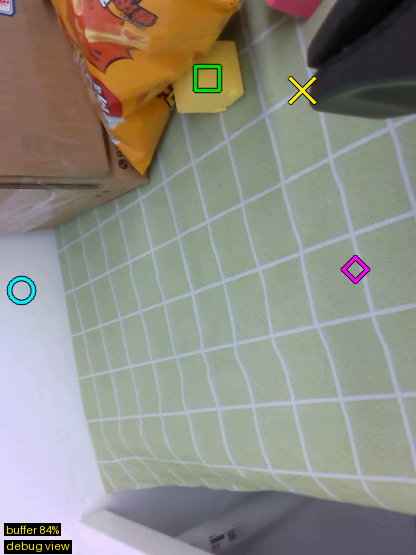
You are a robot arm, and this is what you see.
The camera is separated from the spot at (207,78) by 0.348 m.
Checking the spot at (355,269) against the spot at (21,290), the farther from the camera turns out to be the spot at (21,290).
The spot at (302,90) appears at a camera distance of 0.333 m.
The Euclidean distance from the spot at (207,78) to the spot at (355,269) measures 0.159 m.
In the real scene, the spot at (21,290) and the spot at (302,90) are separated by 0.404 m, point to point.
